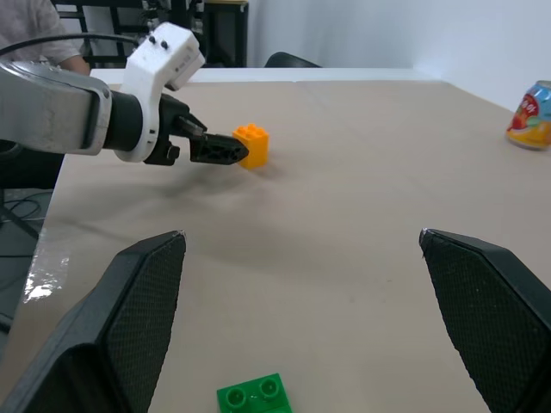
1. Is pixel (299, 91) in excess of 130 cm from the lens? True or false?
false
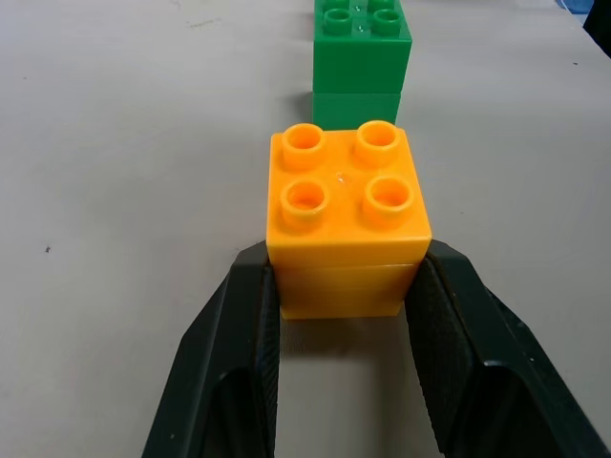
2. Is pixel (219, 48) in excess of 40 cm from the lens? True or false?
false
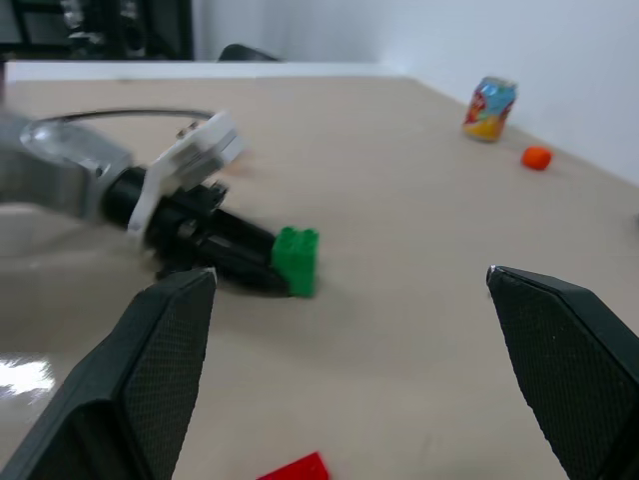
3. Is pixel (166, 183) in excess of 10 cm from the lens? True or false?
true
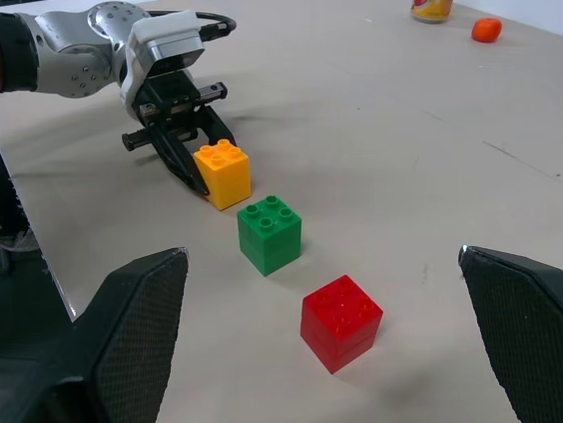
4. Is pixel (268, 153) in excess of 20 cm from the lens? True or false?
true
